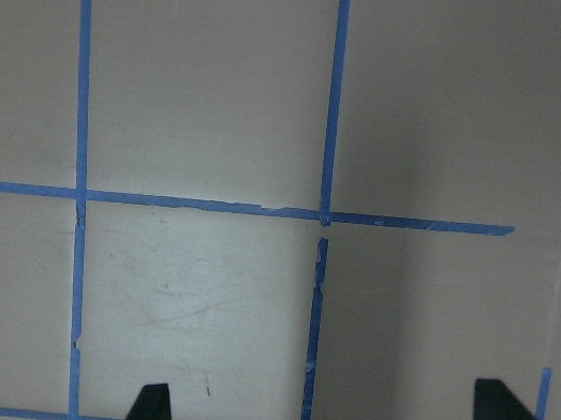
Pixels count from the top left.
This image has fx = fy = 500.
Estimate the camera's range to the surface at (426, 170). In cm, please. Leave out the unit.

48.3

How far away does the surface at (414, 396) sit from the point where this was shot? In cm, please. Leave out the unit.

51.2

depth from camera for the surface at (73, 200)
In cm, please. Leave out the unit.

49.0

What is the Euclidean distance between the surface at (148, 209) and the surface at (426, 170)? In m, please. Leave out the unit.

0.274

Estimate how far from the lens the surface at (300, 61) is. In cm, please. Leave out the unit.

47.2

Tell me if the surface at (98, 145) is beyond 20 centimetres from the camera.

Yes.

